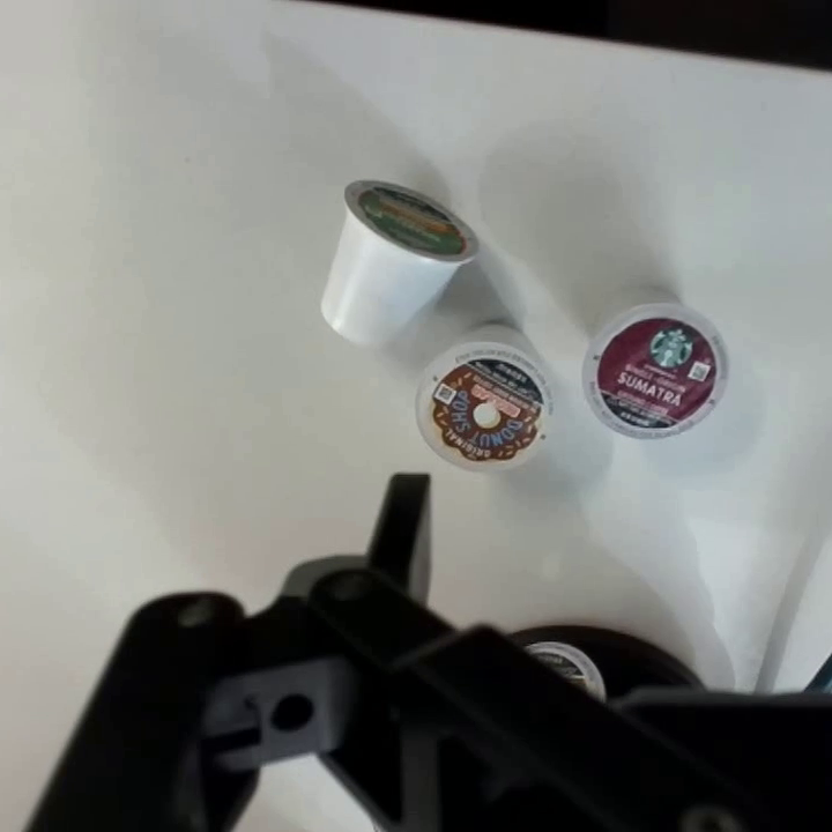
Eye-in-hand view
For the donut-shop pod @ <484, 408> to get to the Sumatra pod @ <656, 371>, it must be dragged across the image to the right.
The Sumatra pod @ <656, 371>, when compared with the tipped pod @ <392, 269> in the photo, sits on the right.
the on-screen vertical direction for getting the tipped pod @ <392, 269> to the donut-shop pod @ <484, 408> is down
